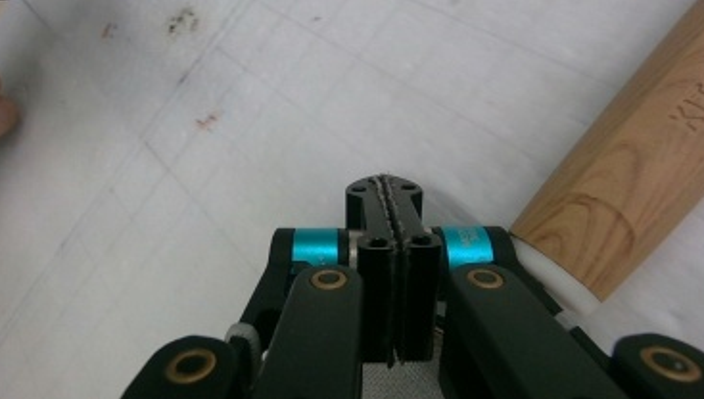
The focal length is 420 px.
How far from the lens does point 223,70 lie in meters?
0.158

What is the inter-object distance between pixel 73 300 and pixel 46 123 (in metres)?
0.100

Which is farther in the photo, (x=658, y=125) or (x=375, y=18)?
(x=375, y=18)

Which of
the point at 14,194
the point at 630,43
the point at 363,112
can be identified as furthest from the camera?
the point at 14,194

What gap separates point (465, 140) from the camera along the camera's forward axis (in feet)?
0.364

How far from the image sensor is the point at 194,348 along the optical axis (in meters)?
0.056

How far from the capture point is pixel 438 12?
125mm

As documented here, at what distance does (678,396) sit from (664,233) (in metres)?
0.049

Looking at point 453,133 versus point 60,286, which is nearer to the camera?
point 453,133

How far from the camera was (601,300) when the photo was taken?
87 millimetres

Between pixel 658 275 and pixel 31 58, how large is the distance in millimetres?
299

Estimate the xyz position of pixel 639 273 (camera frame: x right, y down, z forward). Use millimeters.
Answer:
(60, 15, 88)

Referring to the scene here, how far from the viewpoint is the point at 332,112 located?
13.1cm

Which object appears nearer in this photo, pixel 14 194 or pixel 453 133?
pixel 453 133

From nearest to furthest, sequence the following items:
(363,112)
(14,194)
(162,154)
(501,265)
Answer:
(501,265) < (363,112) < (162,154) < (14,194)

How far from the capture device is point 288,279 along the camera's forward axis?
77mm

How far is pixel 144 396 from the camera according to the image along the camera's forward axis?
0.048 meters

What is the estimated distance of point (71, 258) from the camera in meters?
0.166

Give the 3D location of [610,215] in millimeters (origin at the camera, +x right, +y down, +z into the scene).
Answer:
(51, 3, 83)

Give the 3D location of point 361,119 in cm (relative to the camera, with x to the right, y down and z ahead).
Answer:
(0.3, -2.4, 12.6)

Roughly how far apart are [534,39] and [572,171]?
0.041 meters

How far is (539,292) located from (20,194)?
9.07 inches

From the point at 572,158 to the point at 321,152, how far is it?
6.8 centimetres
